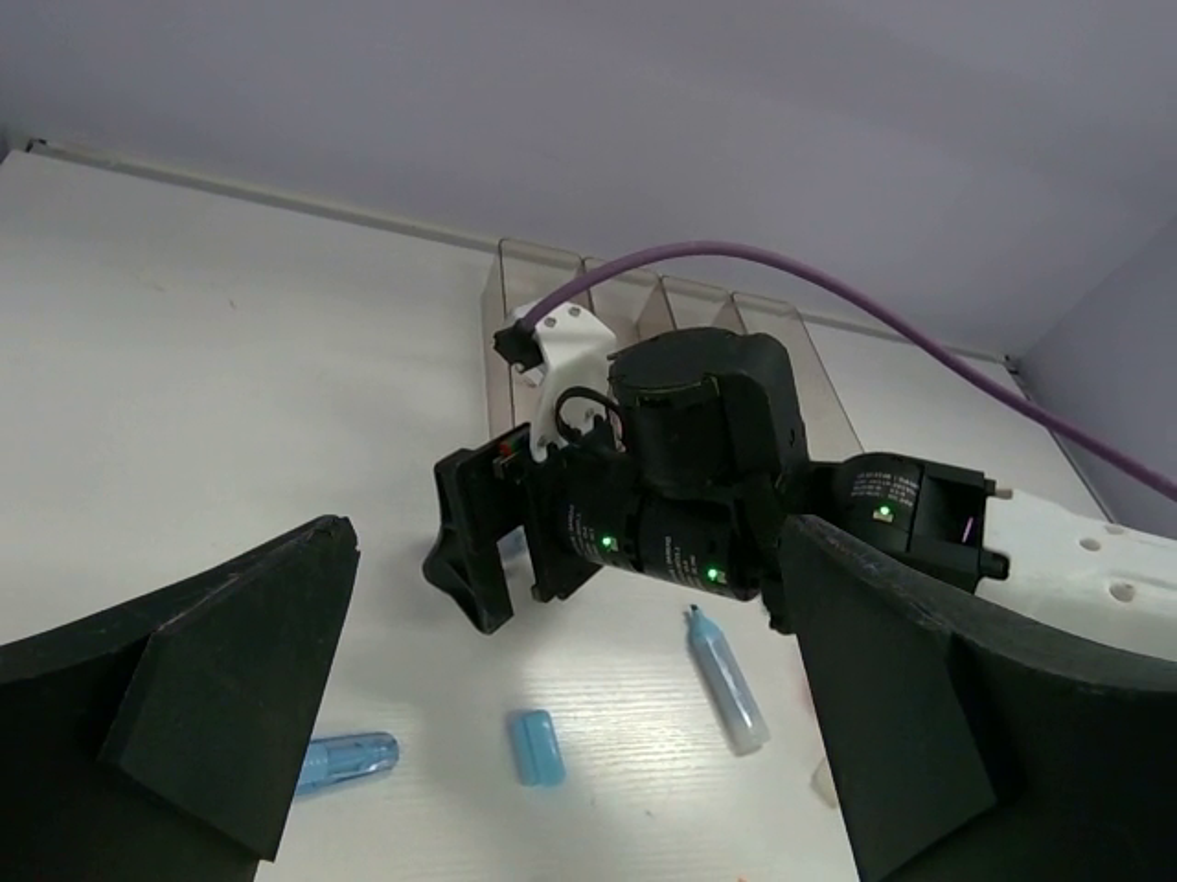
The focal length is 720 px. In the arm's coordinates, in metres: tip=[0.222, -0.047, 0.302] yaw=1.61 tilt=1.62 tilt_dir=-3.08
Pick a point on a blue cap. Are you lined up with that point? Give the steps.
Blue cap: pixel (344, 757)
Spot straight below the gripper: (380, 861)
Gap right in the image ≈ -0.028 m
Gap up in the image ≈ 0.044 m
Image right, in the arm's axes = (cos(yaw), sin(yaw)) = (cos(1.61), sin(1.61)) = (-0.039, 0.999)
Image up, in the arm's axes = (-sin(yaw), cos(yaw)) = (-0.999, -0.039)
Move = gap right × image right + gap up × image up = -0.028 × (-0.039, 0.999) + 0.044 × (-0.999, -0.039) = (-0.043, -0.030) m
Target = tip + move = (0.222, -0.047) + (-0.043, -0.030) = (0.179, -0.077) m
Distance to move = √((-0.043)² + (-0.030)²) = 0.052 m
Lined up (within 0.02 m)? 0.052 ≥ 0.02, so no
